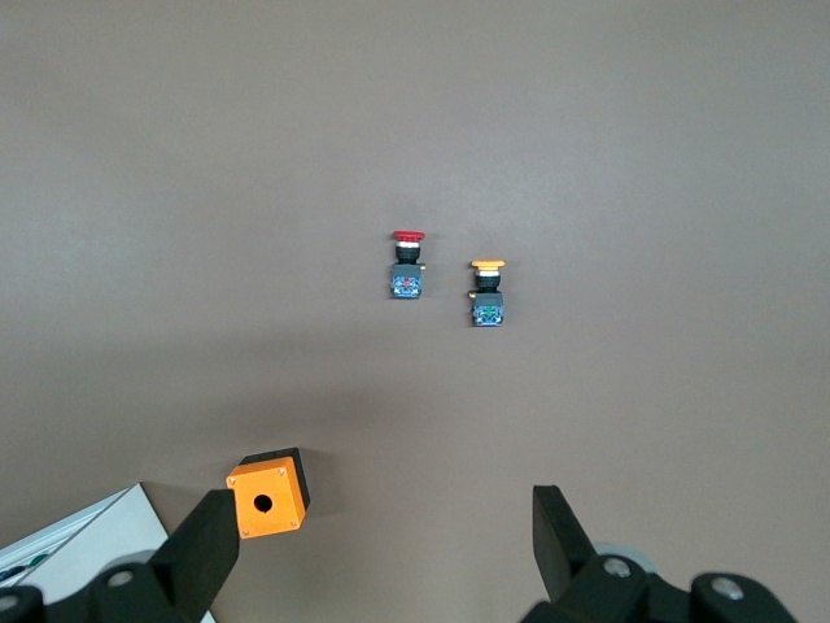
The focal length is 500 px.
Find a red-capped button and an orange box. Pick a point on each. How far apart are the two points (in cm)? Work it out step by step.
Red-capped button: at (405, 236), depth ≈ 57.8 cm
Orange box: at (269, 487), depth ≈ 58.1 cm
Gap across the image ≈ 33.0 cm
Depth gap = 58.1 − 57.8 = 0.3 cm
Straight-line distance = √(gap across the image² + depth gap²) = √(33.0² + 0.3²) = 33.0 cm
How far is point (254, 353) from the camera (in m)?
0.624
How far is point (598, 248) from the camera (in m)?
0.607
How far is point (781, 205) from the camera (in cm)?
60.0
